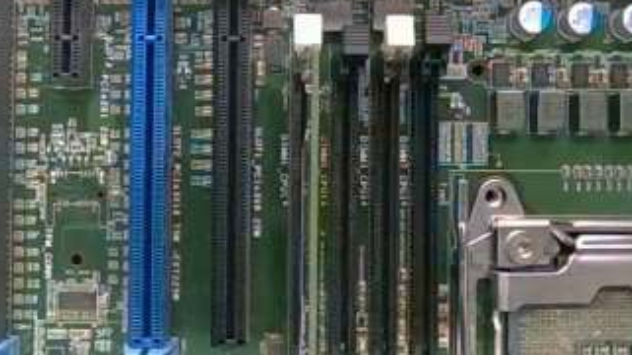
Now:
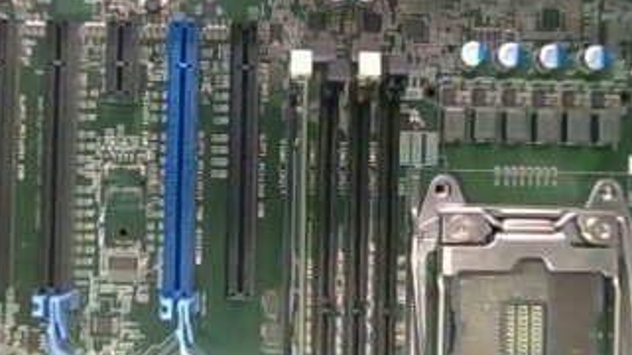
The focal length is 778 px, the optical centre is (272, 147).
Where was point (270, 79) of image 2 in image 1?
[267, 56]
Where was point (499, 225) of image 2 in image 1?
[570, 243]
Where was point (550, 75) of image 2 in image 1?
out of view
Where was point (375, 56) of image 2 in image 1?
[406, 20]
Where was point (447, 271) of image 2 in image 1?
[504, 304]
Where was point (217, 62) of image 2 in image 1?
[197, 34]
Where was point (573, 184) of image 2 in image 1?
out of view
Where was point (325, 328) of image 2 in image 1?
out of view
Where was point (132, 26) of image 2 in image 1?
out of view
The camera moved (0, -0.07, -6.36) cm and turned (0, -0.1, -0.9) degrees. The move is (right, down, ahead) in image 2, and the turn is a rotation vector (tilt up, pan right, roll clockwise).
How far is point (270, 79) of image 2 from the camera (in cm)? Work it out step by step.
In image 1: (267, 56)
Lens distortion: small
Without the rotation = (267, 56) rotated by (0, 0.1, 0.9) degrees = (270, 56)
Parallax in y = 56 - 79 = -23 px
Pixels from centre = 56 - 147 = -91 px
Depth = (focal length × move down - pixels from centre × move ahead) / parallax = (778 × (-0.07) - (-91) × (-6.36)) / (-23) = (-54.46 - 578.76) / (-23) = -633.22 / (-23) = 27.5 cm
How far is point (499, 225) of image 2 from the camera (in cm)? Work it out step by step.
In image 1: (570, 243)
Lens distortion: small
Without the rotation = (570, 243) rotated by (0, 0.1, 0.9) degrees = (570, 248)
Parallax in x = 570 - 499 = 71 px
Pixels from centre = 570 - 272 = 298 px
Depth = (focal length × move right - pixels from centre × move ahead) / parallax = (778 × 0 - 298 × (-6.36)) / 71 = (0 - (-1895.28)) / 71 = 1895.28 / 71 = 26.7 cm
